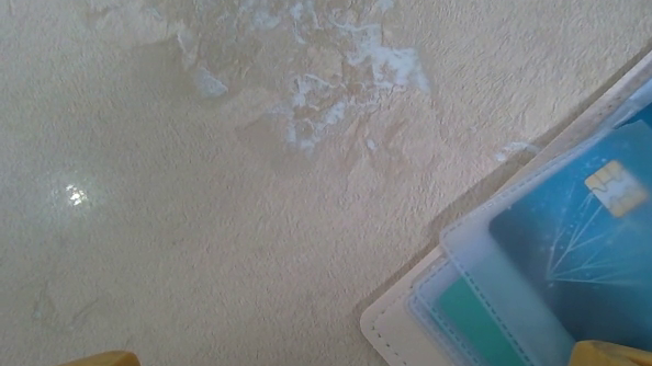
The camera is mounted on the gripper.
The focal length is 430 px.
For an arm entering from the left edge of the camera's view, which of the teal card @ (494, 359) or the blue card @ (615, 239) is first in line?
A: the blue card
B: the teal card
B
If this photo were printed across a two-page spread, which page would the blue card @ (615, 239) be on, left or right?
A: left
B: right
B
